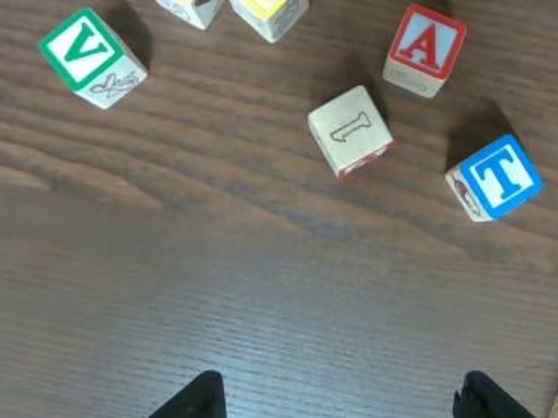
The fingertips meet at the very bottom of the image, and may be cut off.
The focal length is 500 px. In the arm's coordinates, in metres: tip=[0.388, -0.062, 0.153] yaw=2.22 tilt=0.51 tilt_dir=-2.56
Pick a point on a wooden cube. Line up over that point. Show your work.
Wooden cube: at (349, 128)
Going straight down, the gripper lands at: (325, 306)
Error right in the image ≈ 0.010 m
Error up in the image ≈ 0.085 m
Image right, in the arm's axes = (cos(yaw), sin(yaw)) = (cos(2.22), sin(2.22)) = (-0.605, 0.797)
Image up, in the arm's axes = (-sin(yaw), cos(yaw)) = (-0.797, -0.605)
Move = error right × image right + error up × image up = 0.010 × (-0.605, 0.797) + 0.085 × (-0.797, -0.605) = (-0.074, -0.043) m
Goal = tip + move = (0.388, -0.062) + (-0.074, -0.043) = (0.314, -0.105) m
Distance to move = √((-0.074)² + (-0.043)²) = 0.086 m
Lined up to begin with (within 0.02 m)? 0.086 ≥ 0.02, so no
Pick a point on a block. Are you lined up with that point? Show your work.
Block: at (92, 58)
Going straight down, the gripper lands at: (325, 306)
Error right in the image ≈ -0.109 m
Error up in the image ≈ 0.116 m
Image right, in the arm's axes = (cos(yaw), sin(yaw)) = (cos(2.22), sin(2.22)) = (-0.605, 0.797)
Image up, in the arm's axes = (-sin(yaw), cos(yaw)) = (-0.797, -0.605)
Move = error right × image right + error up × image up = -0.109 × (-0.605, 0.797) + 0.116 × (-0.797, -0.605) = (-0.027, -0.157) m
Goal = tip + move = (0.388, -0.062) + (-0.027, -0.157) = (0.361, -0.219) m
Distance to move = √((-0.027)² + (-0.157)²) = 0.159 m
Lined up (within 0.02 m)? 0.159 ≥ 0.02, so no
